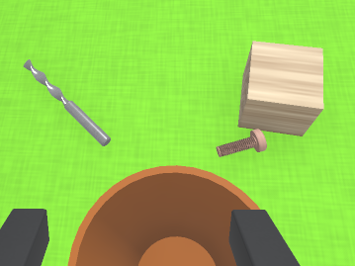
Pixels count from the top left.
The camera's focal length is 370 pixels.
the cup at [160, 260] depth: 233mm
the bolt at [244, 144] distance from viewpoint: 255mm
point [186, 208] z-depth: 189mm
the cube at [282, 88] range from camera: 233mm
point [72, 4] distance to camera: 316mm
point [150, 188] camera depth: 163mm
